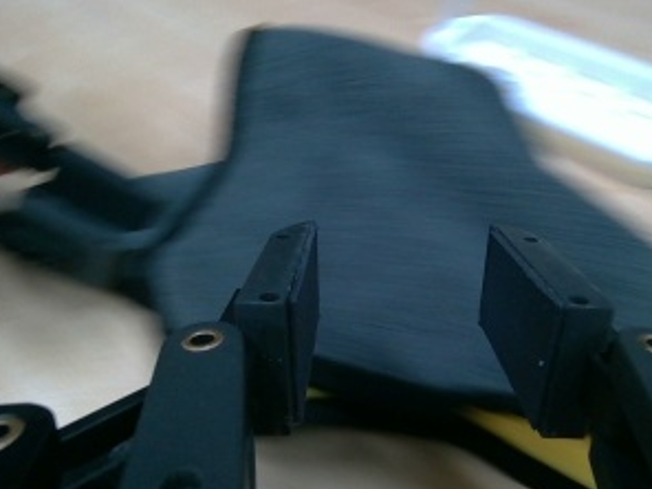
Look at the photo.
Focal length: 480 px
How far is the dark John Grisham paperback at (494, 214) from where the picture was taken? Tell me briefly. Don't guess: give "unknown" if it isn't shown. unknown
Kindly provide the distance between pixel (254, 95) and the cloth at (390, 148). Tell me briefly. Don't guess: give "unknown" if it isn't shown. The segment joining pixel (254, 95) and the cloth at (390, 148) has a length of 8cm.
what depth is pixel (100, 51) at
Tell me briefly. Pixel (100, 51) lies at roughly 32cm from the camera.
